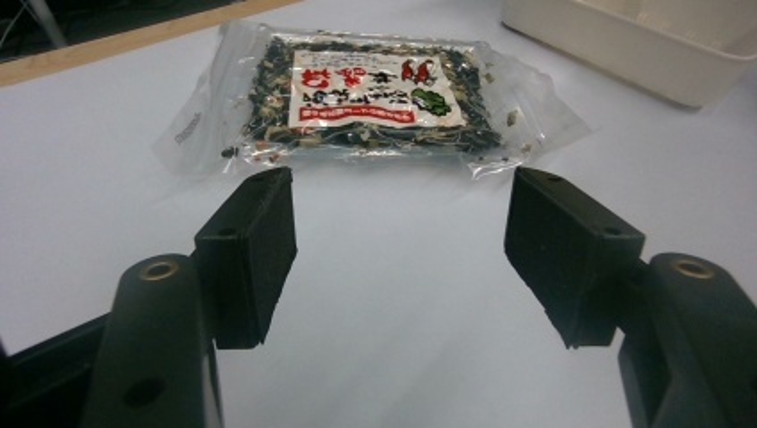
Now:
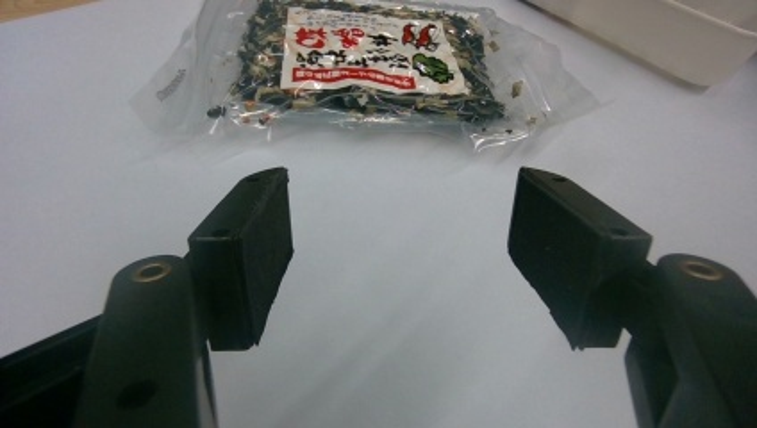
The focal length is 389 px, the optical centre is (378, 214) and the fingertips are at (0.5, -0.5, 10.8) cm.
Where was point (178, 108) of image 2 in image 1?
[194, 150]
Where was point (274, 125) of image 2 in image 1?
[282, 162]
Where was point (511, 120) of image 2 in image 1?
[507, 148]
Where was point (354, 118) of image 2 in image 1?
[357, 153]
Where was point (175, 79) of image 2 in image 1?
[192, 122]
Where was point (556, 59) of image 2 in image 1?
[549, 88]
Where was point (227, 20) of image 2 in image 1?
[238, 66]
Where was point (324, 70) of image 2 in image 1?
[328, 108]
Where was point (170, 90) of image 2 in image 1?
[187, 133]
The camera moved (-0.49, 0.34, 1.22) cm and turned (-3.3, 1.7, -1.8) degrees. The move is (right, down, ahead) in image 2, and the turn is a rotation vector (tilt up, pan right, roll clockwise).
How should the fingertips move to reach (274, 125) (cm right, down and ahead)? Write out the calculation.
In image 1: (282, 162)
Lens distortion: small
Without the rotation = (282, 162) rotated by (3.3, -1.7, 1.8) degrees = (271, 135)
Shift in y = 135 - 125 = 10 px
Pixels from centre = 135 - 214 = -79 px
Depth = (focal length × move down - pixels from centre × move ahead) / shift = (389 × 0.34 - (-79) × 1.22) / 10 = (132.26 - (-96.38)) / 10 = 228.64 / 10 = 22.9 cm
Right of the camera = (x - centre x) × depth / focal length = (274 - 378) × 22.9 / 389 = -6.1 cm
Down from the camera = (y - centre y) × depth / focal length = (125 - 214) × 22.9 / 389 = -5.2 cm
Offset = (right, down, depth) - fingertips = (-6.1, -5.2, 22.9) - (0.5, -0.5, 10.8) = (-6.6, -4.7, 12.1) cm
Would the fingertips close on that exact spot? no
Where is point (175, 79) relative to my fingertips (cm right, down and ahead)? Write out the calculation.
In image 1: (192, 122)
Lens distortion: small, but the parallax is too slight for a reliable depth
Estimated depth ≈ 23.6 cm
Right of the camera = (x - centre x) × depth / focal length = (175 - 378) × 23.6 / 389 = -12.3 cm
Down from the camera = (y - centre y) × depth / focal length = (79 - 214) × 23.6 / 389 = -8.2 cm
Offset = (right, down, depth) - fingertips = (-12.3, -8.2, 23.6) - (0.5, -0.5, 10.8) = (-12.8, -7.7, 12.8) cm
Would the fingertips close on that exact spot? no
